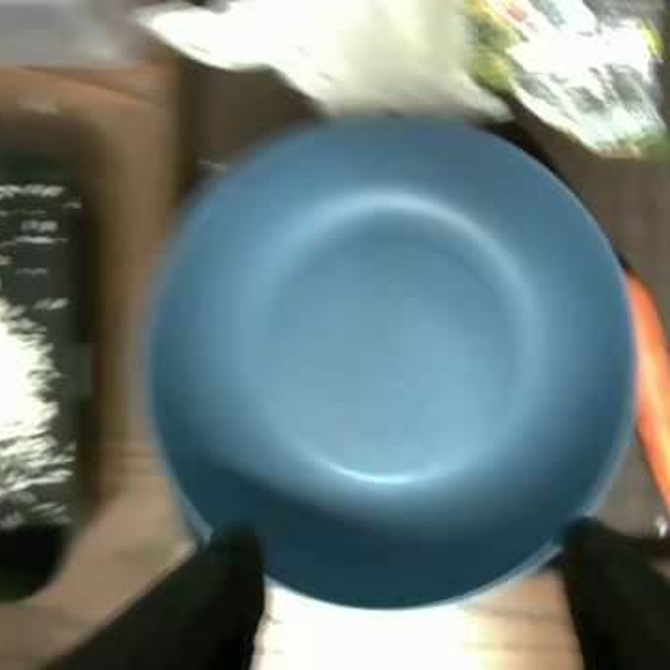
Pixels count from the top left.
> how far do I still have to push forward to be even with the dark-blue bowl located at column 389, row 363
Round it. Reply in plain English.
Ignoring sideways offset, the dark-blue bowl located at column 389, row 363 is ahead of the fingertips along the gripper's pointing direction by 7 in.
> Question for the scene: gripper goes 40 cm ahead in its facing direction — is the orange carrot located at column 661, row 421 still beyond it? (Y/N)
N
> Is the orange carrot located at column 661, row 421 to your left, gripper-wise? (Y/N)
N
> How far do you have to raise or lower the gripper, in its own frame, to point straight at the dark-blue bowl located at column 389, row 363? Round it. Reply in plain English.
The up/down move of the end effector in its own frame that lines it up with the dark-blue bowl located at column 389, row 363 is 3 in down.
